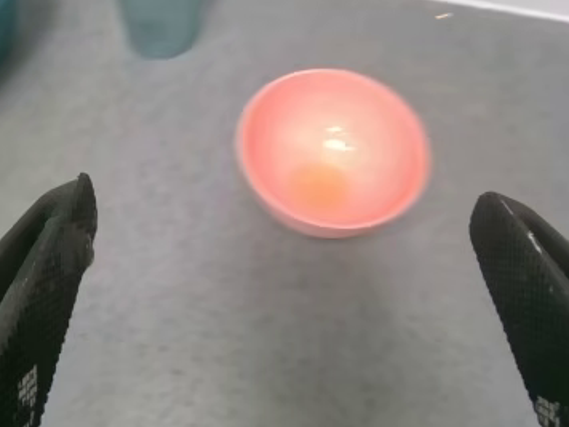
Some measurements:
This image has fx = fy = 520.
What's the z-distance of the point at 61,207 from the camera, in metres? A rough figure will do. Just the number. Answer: 0.10
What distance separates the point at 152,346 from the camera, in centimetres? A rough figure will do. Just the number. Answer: 39
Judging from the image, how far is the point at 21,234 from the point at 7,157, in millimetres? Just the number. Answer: 409
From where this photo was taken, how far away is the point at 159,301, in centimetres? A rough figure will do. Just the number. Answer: 41
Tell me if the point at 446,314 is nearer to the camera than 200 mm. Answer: no
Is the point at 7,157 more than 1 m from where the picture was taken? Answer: no
